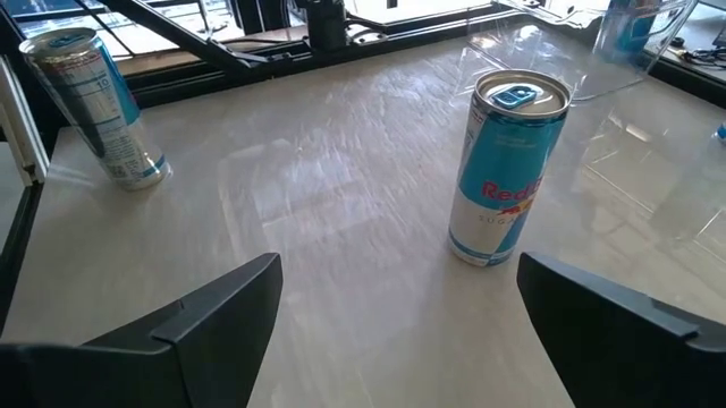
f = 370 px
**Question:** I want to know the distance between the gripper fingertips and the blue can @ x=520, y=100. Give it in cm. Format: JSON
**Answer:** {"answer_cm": 13.7}

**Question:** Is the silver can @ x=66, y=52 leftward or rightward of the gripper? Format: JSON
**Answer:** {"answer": "left"}

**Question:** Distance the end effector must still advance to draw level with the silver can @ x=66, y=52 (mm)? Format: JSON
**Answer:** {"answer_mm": 197}

